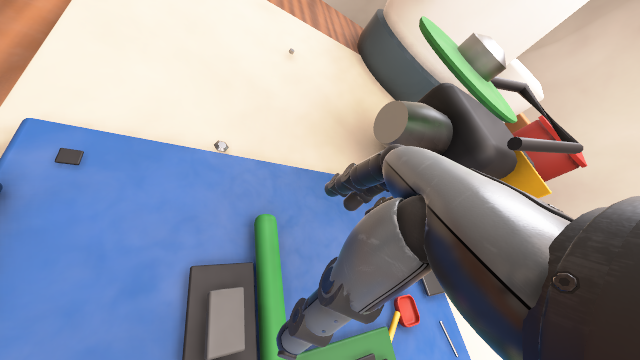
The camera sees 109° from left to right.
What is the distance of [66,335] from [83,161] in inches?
5.70

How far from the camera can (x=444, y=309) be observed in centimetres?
38.6

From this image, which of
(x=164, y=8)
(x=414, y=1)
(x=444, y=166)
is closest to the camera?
(x=444, y=166)

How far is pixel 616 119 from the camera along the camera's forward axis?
4.212 ft

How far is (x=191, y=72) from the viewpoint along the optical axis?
374 mm

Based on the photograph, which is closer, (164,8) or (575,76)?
(164,8)

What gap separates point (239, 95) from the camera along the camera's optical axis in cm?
40.7

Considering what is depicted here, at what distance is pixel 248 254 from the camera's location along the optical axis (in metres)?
0.258

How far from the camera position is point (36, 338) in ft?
0.510

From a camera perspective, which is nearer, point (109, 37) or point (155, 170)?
point (155, 170)

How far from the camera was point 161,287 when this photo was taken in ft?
0.668

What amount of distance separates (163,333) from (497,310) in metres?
0.237

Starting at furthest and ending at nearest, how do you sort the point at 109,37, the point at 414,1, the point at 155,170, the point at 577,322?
1. the point at 414,1
2. the point at 109,37
3. the point at 155,170
4. the point at 577,322

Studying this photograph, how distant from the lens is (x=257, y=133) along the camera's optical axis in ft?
1.264

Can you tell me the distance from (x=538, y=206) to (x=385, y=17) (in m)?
0.927

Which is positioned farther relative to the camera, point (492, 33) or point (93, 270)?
point (492, 33)

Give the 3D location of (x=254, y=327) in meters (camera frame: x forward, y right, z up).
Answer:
(0.219, -0.062, -0.139)

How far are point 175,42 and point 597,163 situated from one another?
2044 mm

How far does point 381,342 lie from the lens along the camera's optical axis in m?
0.281

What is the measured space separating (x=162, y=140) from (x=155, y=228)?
4.93 inches

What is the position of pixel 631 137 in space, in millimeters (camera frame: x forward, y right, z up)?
(1234, 1651, 225)

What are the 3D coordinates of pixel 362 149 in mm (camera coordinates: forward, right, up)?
(538, 98, 71)

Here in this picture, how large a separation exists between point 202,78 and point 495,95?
44.5 centimetres
